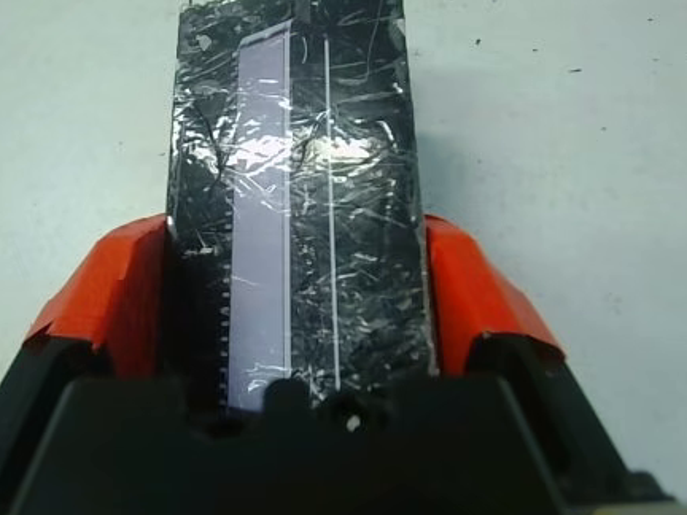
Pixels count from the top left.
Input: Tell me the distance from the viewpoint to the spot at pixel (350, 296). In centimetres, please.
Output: 10.4 cm
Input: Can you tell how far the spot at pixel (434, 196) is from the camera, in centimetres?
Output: 15.5 cm
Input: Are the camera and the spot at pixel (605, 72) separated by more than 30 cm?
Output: no
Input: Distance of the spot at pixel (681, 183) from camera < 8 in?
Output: yes
